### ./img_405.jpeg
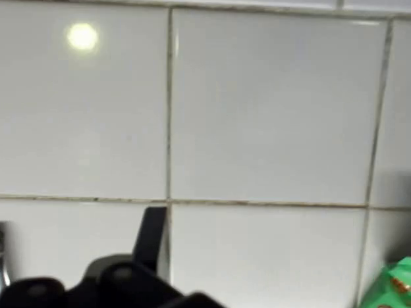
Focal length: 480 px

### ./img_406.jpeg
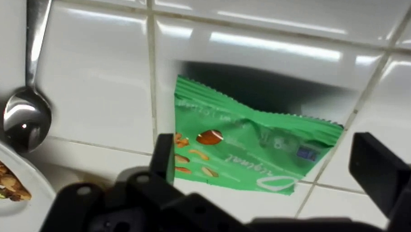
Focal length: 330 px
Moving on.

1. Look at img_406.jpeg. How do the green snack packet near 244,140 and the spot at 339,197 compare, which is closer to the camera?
The green snack packet near 244,140.
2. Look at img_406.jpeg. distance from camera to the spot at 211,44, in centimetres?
~16.2 cm.
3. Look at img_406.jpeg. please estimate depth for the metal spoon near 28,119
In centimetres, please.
~20.8 cm.
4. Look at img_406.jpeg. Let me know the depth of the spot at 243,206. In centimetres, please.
~26.2 cm.
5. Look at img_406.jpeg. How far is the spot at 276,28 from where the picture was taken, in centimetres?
~15.0 cm.
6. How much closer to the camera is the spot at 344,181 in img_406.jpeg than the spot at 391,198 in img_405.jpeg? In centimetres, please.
4.6 cm.
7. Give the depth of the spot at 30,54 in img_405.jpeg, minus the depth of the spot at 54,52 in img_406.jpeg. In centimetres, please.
6.5 cm.
